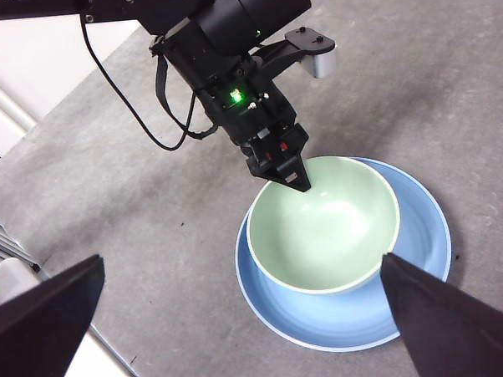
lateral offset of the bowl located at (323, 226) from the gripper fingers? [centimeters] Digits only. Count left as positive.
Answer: -8.3
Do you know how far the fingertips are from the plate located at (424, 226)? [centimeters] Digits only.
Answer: 28.0
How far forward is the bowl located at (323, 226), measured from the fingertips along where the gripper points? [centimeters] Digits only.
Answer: 23.6
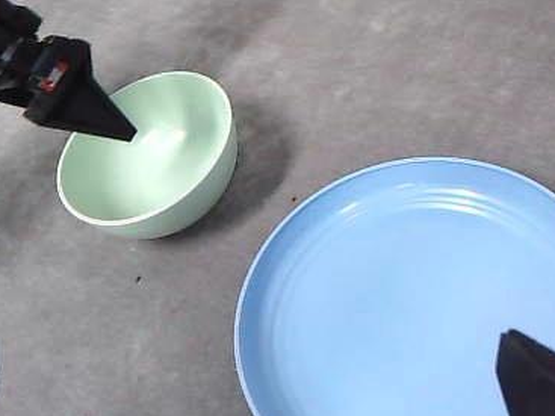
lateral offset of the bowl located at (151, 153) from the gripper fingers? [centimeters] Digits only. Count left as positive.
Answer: 7.4
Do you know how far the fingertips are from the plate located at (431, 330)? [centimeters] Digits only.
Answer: 26.9
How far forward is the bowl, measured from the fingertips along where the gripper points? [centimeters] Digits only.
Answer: 40.6
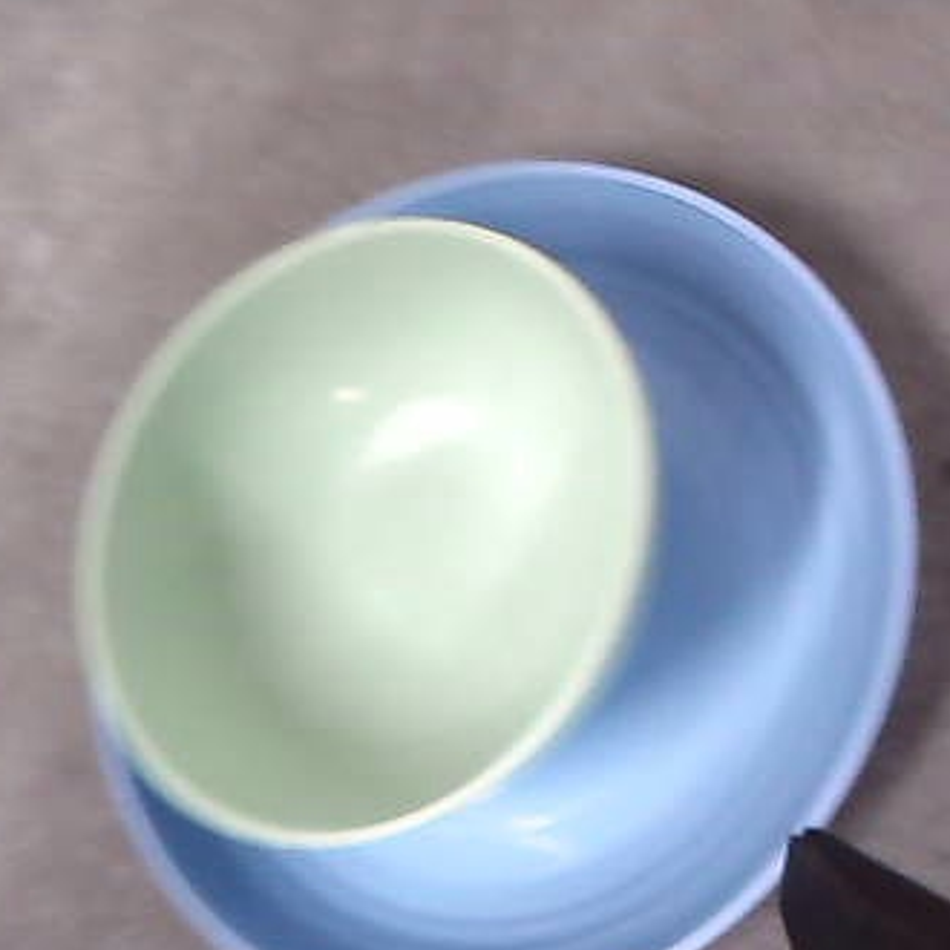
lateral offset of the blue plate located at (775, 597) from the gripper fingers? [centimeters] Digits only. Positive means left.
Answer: -10.0
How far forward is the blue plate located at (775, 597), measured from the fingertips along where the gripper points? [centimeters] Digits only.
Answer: 15.4
